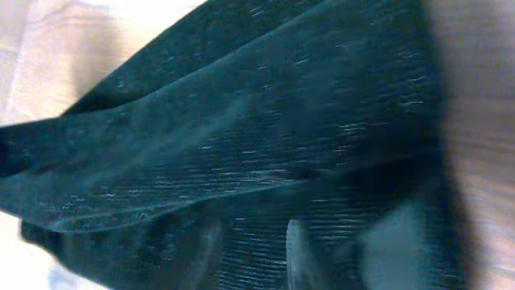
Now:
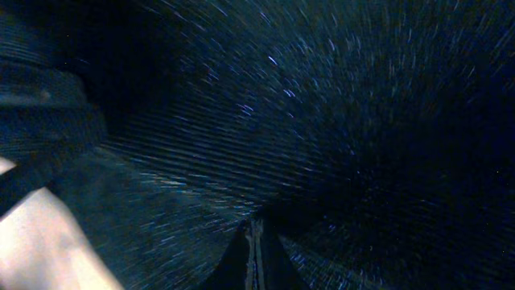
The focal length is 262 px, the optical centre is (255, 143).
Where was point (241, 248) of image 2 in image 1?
on the gripper
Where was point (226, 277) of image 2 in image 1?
on the gripper
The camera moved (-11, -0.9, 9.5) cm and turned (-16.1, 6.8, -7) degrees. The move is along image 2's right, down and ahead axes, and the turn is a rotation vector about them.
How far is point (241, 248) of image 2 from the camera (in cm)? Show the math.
In image 1: it moves with the camera, so can't triangulate
Estimated depth ≈ 7.1 cm
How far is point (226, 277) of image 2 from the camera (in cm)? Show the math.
In image 1: it moves with the camera, so can't triangulate
Estimated depth ≈ 5.7 cm
